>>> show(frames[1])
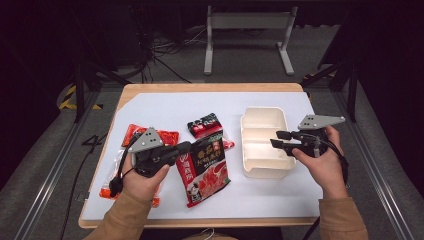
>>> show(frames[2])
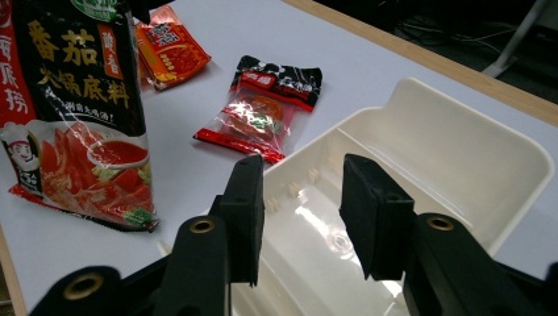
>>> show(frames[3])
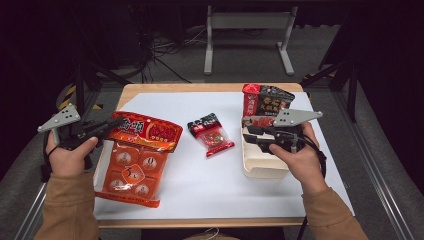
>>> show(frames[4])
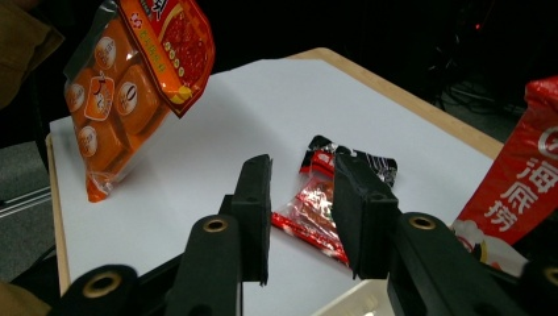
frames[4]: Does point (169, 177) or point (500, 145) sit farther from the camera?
Point (500, 145).

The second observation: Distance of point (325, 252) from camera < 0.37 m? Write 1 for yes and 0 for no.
1

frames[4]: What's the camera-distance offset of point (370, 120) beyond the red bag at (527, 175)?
0.268 m.

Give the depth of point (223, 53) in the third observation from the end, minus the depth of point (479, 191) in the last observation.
0.219 m.

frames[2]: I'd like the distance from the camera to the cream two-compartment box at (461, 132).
0.229 m.

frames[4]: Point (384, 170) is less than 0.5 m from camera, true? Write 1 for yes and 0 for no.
1

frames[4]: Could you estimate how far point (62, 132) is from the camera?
0.432 m.

